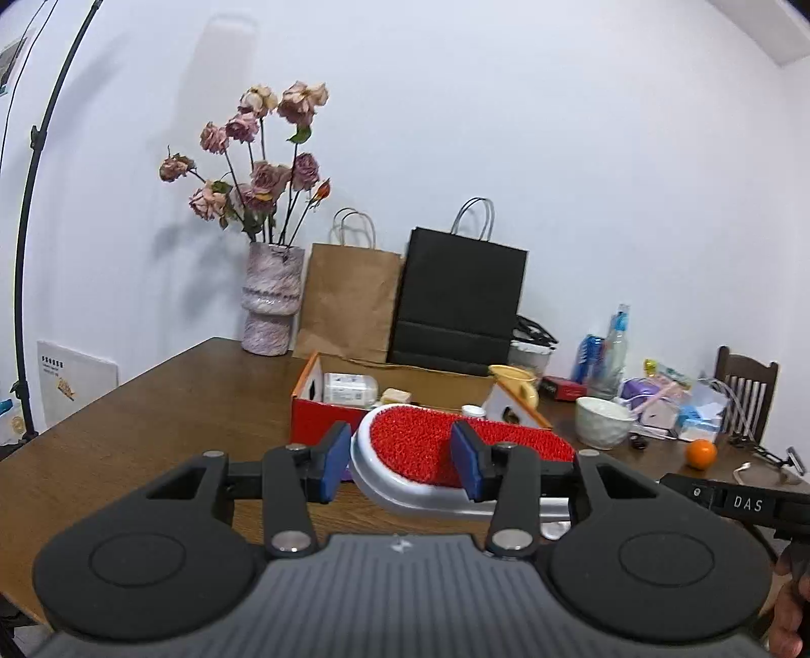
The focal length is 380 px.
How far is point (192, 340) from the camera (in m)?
0.883
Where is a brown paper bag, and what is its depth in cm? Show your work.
Position in the image: (350, 289)
Edges: (306, 279), (395, 294)
Size in the image = sqrt((395 - 306)^2 + (294 - 279)^2) = 90 px
True size ≈ 20.9 cm
Depth = focal length * true size / size in the image = 380 * 20.9 / 90 = 88.2 cm
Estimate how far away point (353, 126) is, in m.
0.806
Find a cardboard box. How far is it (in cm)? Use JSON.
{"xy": [434, 389], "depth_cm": 66.8}
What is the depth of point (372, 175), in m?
0.833
